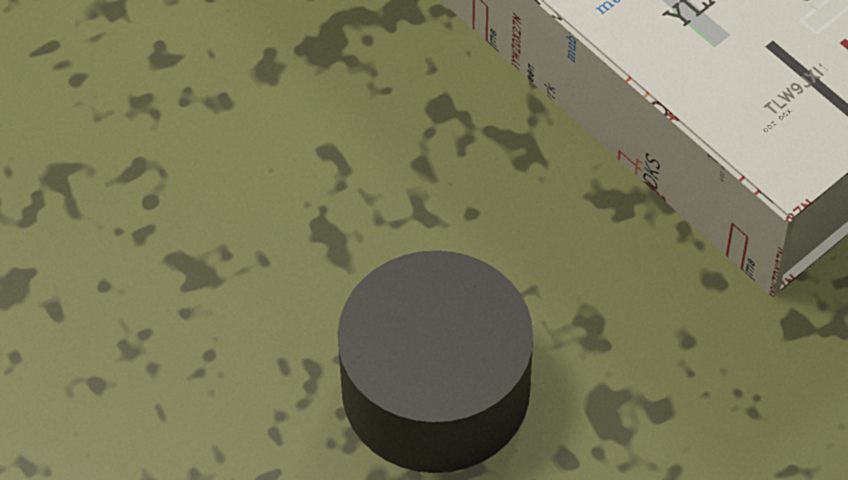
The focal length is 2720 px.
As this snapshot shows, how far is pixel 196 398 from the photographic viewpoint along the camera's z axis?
0.554 metres

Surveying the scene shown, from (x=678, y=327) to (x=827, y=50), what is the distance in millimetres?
65

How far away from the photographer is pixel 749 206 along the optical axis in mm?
548

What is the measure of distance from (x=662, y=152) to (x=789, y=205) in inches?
1.38

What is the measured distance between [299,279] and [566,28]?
0.076 metres

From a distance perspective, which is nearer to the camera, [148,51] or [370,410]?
[370,410]

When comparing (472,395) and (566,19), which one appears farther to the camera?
(566,19)

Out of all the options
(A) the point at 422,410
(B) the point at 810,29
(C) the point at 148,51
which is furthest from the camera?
(C) the point at 148,51

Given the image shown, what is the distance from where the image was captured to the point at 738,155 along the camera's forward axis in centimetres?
54.7

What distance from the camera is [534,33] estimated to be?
577mm

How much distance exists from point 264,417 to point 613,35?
10.6 cm

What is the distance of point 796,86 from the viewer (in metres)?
0.555

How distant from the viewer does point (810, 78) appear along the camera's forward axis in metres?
0.556

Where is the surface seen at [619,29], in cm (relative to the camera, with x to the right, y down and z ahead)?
(4.0, -4.3, 56.3)

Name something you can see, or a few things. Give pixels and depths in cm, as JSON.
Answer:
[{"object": "cap", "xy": [435, 361], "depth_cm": 53.2}]

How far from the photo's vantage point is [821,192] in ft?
1.778

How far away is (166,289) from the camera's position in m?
0.567

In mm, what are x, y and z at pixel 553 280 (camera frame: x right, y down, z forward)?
(27, 8, 568)
